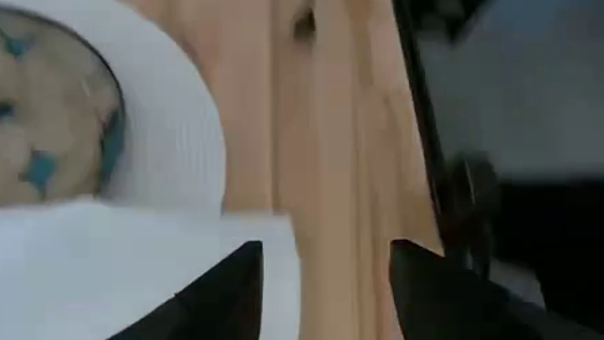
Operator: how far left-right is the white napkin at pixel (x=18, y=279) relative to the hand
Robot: left: 180 millimeters
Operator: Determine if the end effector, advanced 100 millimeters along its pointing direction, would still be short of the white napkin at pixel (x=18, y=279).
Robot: yep
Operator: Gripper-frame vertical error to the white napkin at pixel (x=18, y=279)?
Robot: down: 95 millimeters
